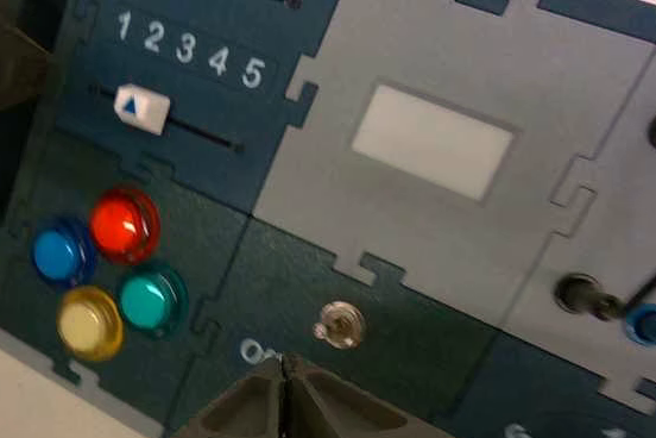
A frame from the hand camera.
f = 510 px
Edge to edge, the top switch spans 0.7 inches.
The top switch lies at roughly 7.7 inches from the camera.
